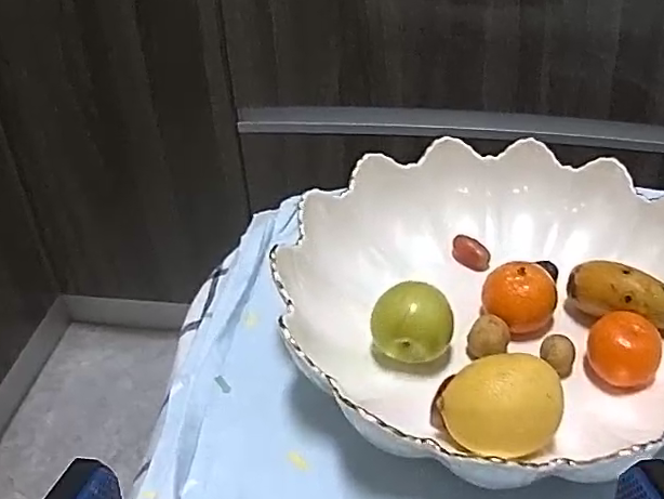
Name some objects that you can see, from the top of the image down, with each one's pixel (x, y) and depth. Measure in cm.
orange tangerine: [522, 294]; 39.3 cm
green apple: [412, 323]; 36.9 cm
orange tangerine: [623, 350]; 35.7 cm

